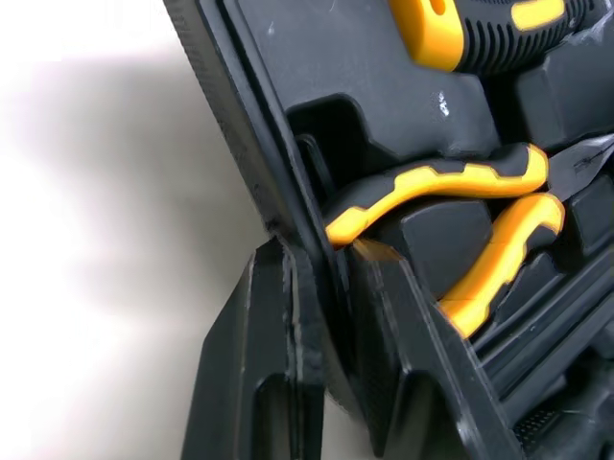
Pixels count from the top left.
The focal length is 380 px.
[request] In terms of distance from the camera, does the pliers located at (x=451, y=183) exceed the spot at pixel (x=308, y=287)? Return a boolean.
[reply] true
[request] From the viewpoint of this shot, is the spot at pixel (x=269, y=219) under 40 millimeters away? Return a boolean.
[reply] false
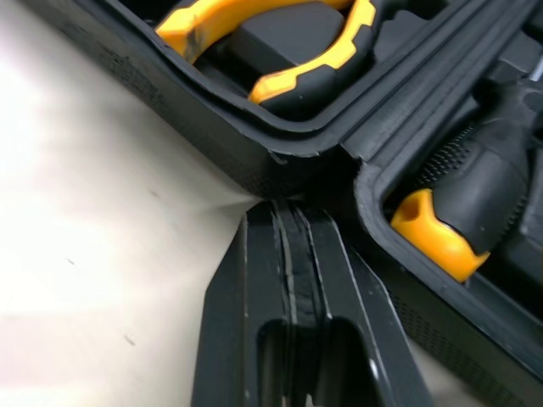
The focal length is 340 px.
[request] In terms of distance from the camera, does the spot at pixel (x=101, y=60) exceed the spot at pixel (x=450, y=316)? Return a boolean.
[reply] true
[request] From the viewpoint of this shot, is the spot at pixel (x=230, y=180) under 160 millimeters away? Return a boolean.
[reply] true
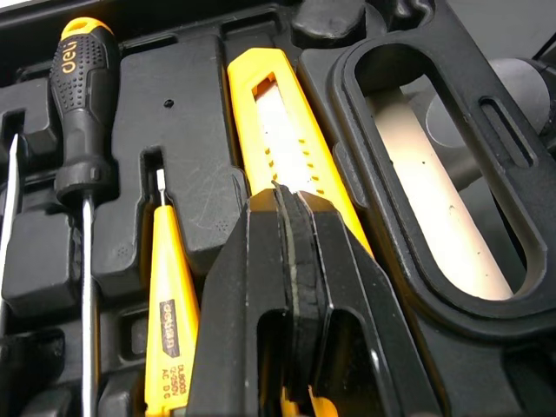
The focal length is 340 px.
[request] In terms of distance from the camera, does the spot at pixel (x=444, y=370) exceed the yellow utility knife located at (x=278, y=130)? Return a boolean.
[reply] false
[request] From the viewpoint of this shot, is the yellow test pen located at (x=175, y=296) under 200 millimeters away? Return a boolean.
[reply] true
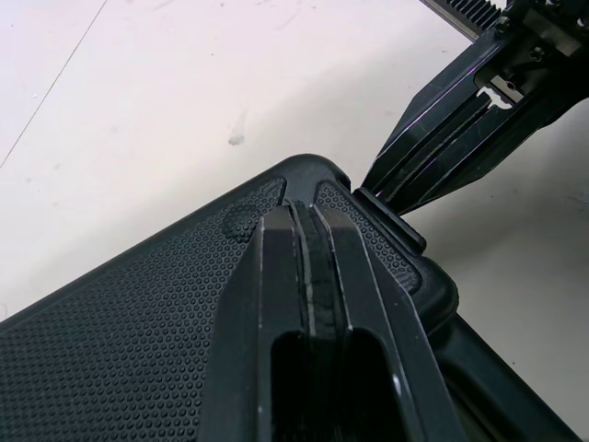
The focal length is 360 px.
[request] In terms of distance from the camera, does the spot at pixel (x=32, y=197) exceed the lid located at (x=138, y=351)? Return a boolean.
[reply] true
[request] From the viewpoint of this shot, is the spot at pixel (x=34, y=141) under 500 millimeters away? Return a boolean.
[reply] true
